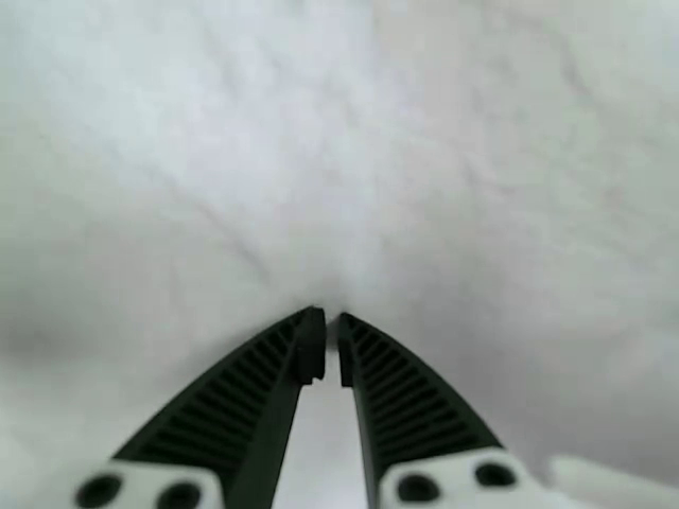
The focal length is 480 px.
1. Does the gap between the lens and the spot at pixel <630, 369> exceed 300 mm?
no
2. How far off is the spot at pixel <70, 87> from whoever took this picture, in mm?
131 mm
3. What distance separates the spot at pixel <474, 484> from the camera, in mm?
72 mm
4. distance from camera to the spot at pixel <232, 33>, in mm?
128 mm
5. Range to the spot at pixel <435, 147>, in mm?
141 mm
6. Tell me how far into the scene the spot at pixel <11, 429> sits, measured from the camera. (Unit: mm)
161 mm
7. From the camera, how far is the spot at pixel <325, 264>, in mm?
153 mm
